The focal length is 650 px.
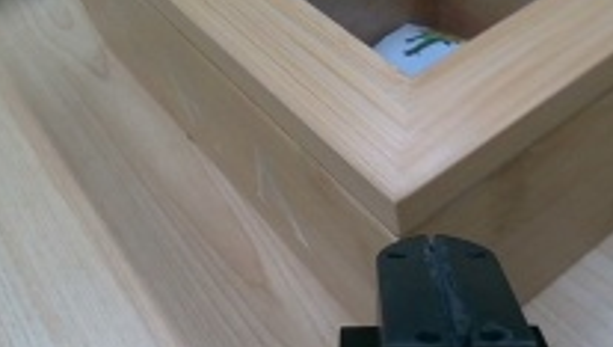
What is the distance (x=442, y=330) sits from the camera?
0.077m

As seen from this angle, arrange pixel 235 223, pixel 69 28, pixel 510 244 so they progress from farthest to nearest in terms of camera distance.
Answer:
pixel 69 28 > pixel 235 223 > pixel 510 244

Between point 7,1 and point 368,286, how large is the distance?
0.281m

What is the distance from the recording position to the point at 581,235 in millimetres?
183

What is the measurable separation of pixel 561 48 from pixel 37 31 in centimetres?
27.5

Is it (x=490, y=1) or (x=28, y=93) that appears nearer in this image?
(x=490, y=1)

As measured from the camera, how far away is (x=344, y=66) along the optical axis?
14.1 centimetres

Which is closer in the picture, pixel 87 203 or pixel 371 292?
pixel 371 292

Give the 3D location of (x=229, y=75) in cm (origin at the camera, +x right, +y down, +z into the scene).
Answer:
(-1.8, -2.3, 16.1)

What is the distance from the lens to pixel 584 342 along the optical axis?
6.97 inches

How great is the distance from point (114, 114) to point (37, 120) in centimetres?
3.5

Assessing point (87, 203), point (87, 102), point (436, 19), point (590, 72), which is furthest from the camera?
point (87, 102)

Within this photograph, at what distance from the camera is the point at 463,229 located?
5.46 inches

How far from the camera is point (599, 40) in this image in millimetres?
133

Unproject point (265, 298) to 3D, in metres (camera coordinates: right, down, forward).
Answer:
(-0.013, 0.041, 0.209)

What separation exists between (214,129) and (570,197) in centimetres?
11.2

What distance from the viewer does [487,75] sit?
13.3 cm

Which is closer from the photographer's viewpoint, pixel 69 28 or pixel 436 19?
pixel 436 19

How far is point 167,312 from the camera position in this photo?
213 millimetres

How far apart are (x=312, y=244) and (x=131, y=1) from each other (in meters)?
0.093

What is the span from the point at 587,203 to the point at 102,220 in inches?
6.66

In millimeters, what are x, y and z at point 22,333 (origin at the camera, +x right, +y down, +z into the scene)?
(-93, 53, 220)

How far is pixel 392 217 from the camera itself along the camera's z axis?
12.4 centimetres
